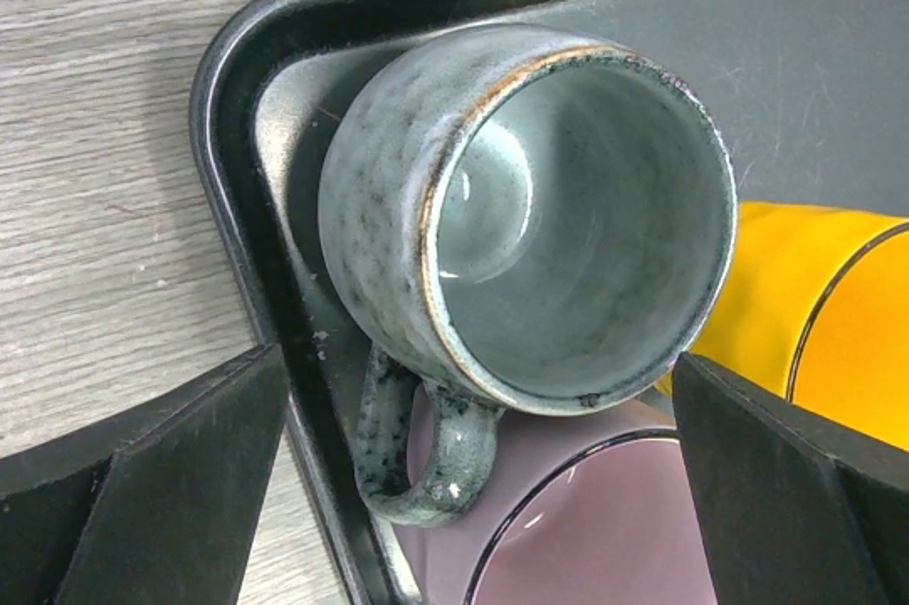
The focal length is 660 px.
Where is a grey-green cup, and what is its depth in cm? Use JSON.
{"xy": [530, 199], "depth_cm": 21.4}
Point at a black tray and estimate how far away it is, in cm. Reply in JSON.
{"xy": [844, 31], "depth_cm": 27.1}
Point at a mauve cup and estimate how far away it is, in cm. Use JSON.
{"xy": [572, 578], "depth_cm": 21.6}
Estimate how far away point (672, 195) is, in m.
0.17
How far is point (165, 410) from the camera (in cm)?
10.2
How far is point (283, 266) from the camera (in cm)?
19.4
